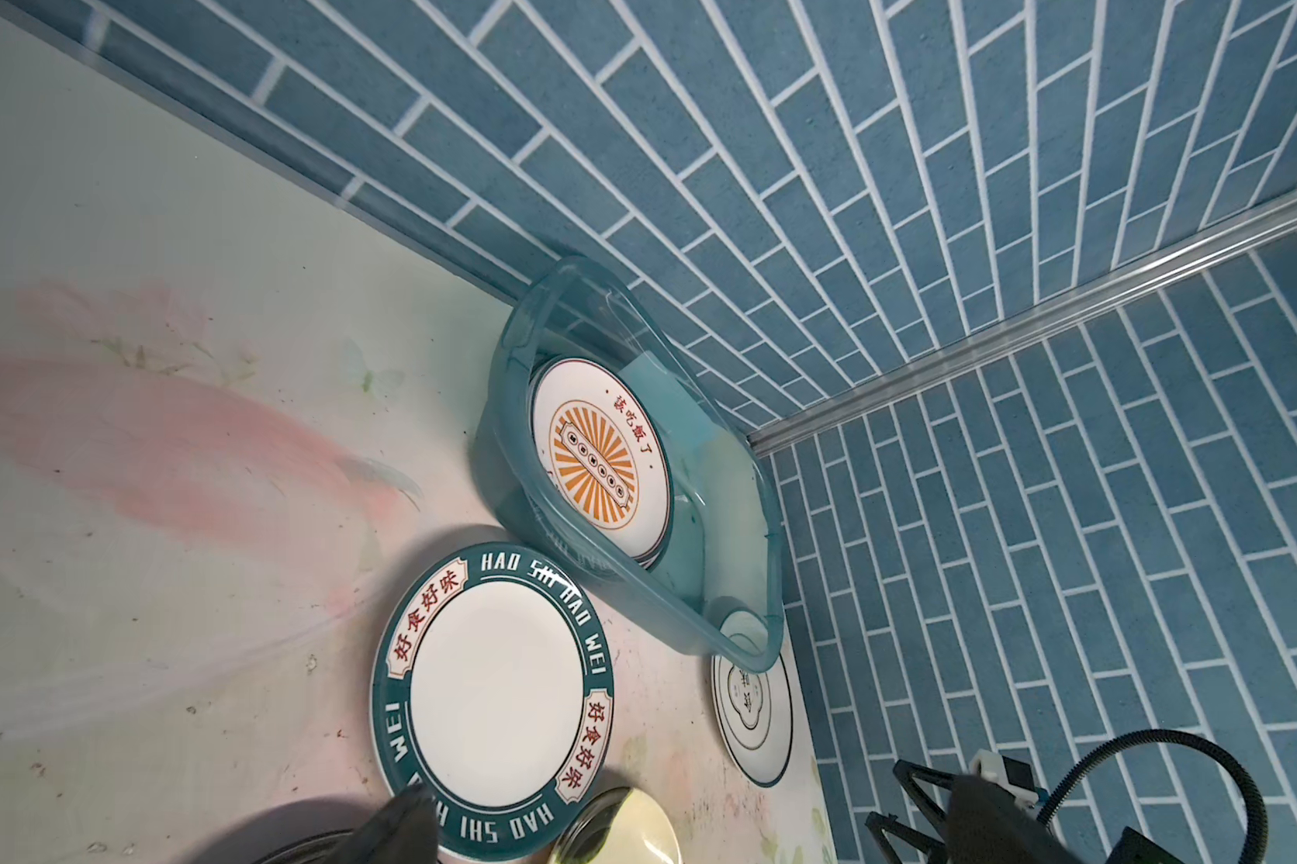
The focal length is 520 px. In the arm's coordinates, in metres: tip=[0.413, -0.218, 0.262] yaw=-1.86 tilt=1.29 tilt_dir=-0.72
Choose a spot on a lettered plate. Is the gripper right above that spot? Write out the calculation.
Lettered plate: pixel (490, 694)
Going straight down, the gripper lands at: (180, 853)
Gap right in the picture: about 0.129 m
Gap up in the picture: about 0.086 m
Picture right, in the arm's axes = (cos(yaw), sin(yaw)) = (cos(-1.86), sin(-1.86)) = (-0.285, -0.958)
Picture up, in the arm's axes = (-sin(yaw), cos(yaw)) = (0.958, -0.285)
Move = gap right * picture right + gap up * picture up = 0.129 * (-0.285, -0.958) + 0.086 * (0.958, -0.285) = (0.046, -0.148) m
Target = tip + move = (0.413, -0.218) + (0.046, -0.148) = (0.459, -0.366) m
Length of the move = sqrt(0.046^2 + (-0.148)^2) = 0.155 m
Lined up (within 0.02 m)? 0.155 >= 0.02, so no
